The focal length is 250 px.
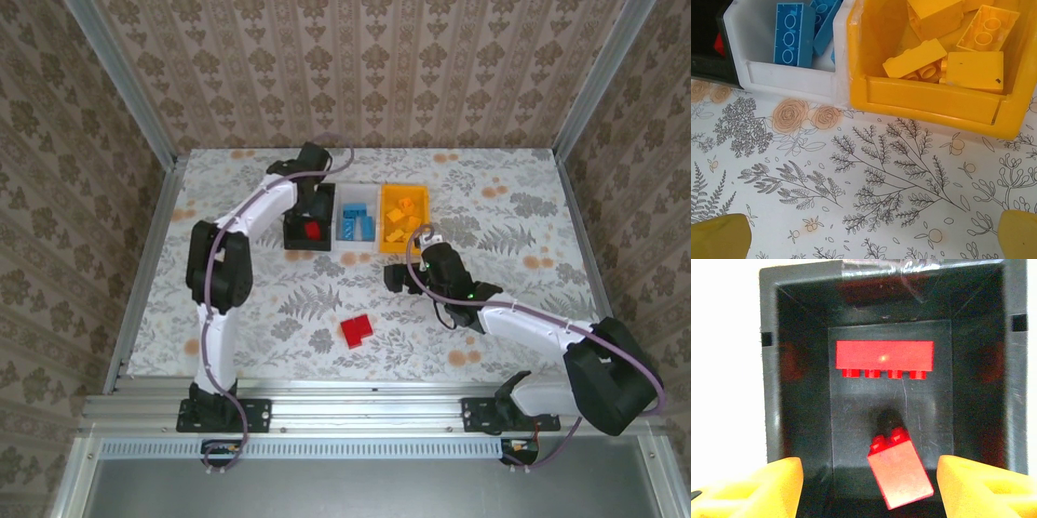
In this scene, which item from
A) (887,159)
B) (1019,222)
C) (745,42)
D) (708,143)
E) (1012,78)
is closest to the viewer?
(1019,222)

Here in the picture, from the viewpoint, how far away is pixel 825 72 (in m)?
0.202

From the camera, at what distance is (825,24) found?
0.255 metres

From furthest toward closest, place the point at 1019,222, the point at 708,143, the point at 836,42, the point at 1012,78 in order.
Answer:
the point at 708,143
the point at 836,42
the point at 1012,78
the point at 1019,222

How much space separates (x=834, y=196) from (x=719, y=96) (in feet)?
0.642

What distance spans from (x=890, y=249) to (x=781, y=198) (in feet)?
0.336

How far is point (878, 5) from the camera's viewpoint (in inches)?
7.34

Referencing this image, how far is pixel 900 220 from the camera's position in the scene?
183mm

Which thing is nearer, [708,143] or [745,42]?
[745,42]

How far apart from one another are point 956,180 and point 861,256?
88mm

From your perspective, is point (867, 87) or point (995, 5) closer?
point (867, 87)

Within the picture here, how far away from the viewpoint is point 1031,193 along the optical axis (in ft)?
0.541

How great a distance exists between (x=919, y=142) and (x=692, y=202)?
223 mm

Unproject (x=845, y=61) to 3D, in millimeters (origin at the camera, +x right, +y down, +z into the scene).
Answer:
(-13, -49, 182)

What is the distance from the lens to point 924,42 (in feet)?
0.659

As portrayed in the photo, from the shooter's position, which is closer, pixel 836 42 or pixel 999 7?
pixel 836 42

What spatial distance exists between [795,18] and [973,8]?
0.539ft

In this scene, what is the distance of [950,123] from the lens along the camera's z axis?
17.1cm

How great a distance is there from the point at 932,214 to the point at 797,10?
0.693 feet

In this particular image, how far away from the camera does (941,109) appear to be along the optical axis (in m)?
0.170

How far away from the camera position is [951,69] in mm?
182

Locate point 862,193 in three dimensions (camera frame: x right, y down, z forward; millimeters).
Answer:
(-1, 51, 200)

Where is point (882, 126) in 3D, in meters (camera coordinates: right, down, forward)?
(0.016, -0.002, 0.218)
